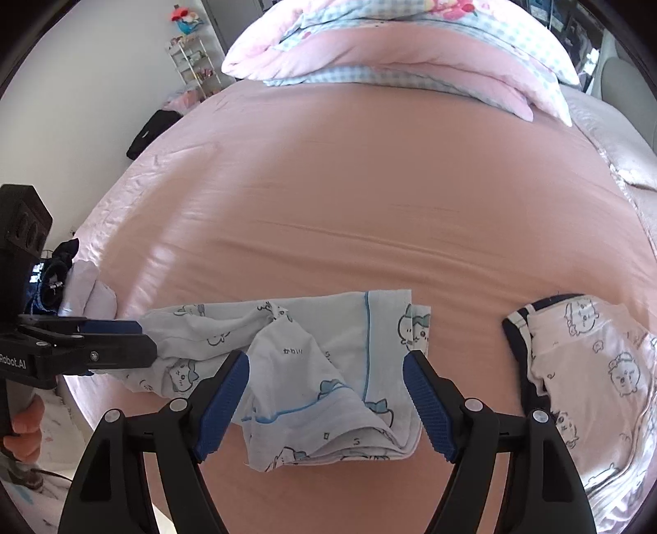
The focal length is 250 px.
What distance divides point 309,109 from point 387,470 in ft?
2.045

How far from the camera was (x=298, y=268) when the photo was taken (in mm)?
242

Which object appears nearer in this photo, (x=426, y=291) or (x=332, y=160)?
(x=426, y=291)

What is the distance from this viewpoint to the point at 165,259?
302 mm

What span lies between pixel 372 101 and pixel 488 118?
249 millimetres

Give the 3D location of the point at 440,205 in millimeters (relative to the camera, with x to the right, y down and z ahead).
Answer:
(123, -88, 247)

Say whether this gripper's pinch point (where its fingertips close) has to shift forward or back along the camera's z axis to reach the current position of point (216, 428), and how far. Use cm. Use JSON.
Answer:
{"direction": "back", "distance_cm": 5.7}

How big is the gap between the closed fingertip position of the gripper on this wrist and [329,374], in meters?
0.038

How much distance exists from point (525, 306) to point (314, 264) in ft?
0.652

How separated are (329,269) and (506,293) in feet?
0.545

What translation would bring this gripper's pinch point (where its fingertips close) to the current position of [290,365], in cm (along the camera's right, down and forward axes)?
(-2.6, 1.5, 2.8)

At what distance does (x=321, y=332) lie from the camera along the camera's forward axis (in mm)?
191

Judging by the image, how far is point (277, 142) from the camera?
1.309 feet

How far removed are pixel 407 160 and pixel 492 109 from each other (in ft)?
1.121

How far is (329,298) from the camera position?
0.205m

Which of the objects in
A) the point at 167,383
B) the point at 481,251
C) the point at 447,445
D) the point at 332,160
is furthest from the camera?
the point at 332,160

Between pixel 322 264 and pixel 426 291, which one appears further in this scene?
pixel 322 264

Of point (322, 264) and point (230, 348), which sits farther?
point (322, 264)

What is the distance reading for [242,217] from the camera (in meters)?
0.303

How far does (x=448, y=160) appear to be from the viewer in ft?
0.937

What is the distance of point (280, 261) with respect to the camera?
25.1cm

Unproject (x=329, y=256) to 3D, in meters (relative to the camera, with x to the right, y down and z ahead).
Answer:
(0.001, -0.028, 0.242)

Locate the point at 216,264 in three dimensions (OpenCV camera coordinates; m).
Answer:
(-0.130, -0.024, 0.271)

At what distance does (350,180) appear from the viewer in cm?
29.6

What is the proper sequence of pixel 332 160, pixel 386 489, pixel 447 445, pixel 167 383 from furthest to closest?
pixel 332 160 → pixel 167 383 → pixel 386 489 → pixel 447 445

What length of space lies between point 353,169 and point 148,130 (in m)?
2.031

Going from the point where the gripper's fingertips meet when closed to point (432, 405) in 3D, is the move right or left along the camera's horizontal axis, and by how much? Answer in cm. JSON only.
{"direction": "right", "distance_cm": 3.7}
